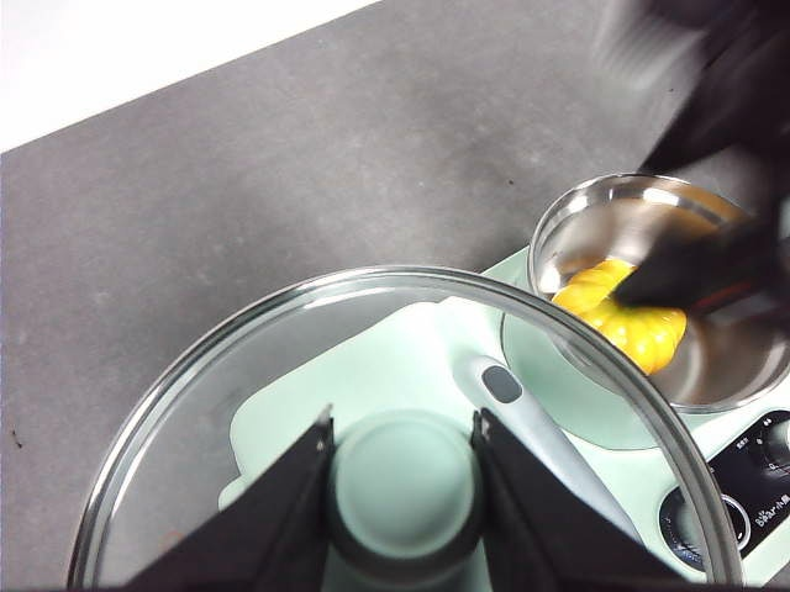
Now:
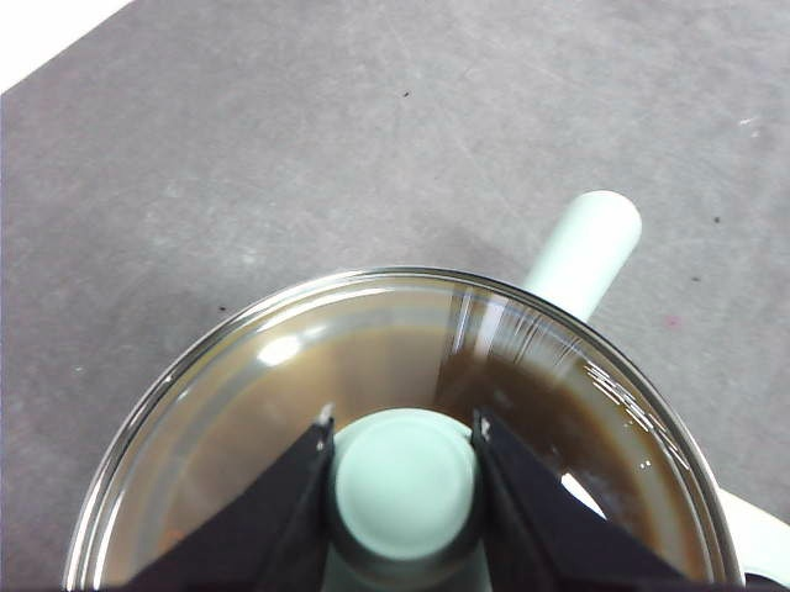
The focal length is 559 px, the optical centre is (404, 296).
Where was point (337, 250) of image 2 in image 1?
[593, 174]
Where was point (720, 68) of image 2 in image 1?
out of view
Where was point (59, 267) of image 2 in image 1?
[418, 121]
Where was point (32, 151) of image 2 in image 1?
[410, 41]
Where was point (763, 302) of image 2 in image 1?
out of view
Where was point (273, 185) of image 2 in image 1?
[561, 118]
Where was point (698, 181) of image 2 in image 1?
out of view
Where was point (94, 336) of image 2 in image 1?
[432, 168]
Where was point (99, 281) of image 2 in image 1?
[440, 138]
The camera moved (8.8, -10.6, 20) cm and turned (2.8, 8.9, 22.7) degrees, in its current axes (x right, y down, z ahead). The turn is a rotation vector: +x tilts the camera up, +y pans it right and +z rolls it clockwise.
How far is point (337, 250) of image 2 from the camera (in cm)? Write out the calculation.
In image 1: (593, 174)
Lens distortion: small
With the camera's turn undone = (593, 174) rotated by (-2.8, -8.9, -22.7) degrees = (448, 161)
Disparity in x = 448 - 337 = 111 px
Pixels from centre = 448 - 404 = 44 px
Depth = (focal length * move right - pixels from centre * move ahead) / disparity = (559 * 8.8 - 44 * 20) / 111 = (4919.2 - 880) / 111 = 4039.2 / 111 = 36.4 cm
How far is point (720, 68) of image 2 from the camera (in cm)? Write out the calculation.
In image 1: out of view, so can't triangulate
Depth: about 45.1 cm
